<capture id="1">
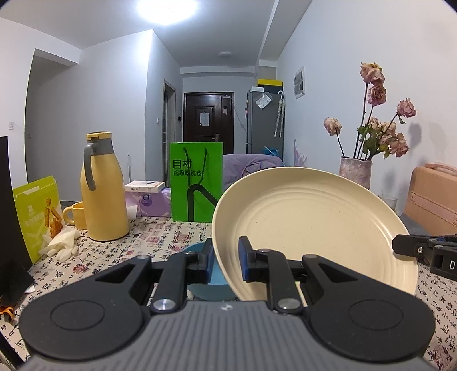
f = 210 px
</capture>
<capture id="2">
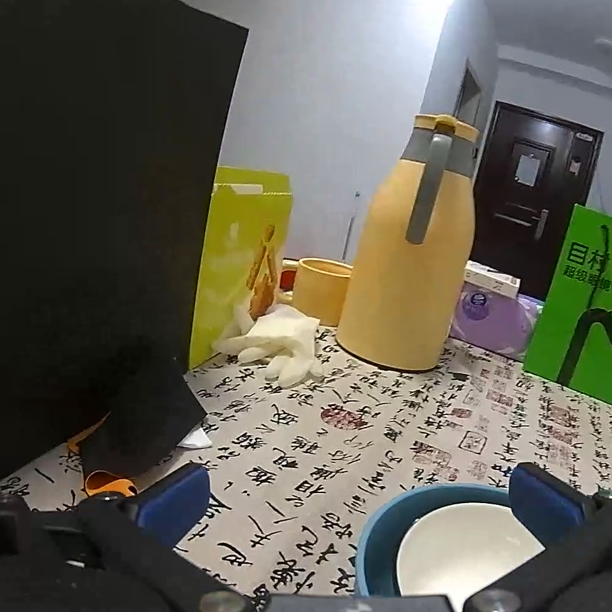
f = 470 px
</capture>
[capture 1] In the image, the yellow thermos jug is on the left.
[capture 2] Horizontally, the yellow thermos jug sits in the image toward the right.
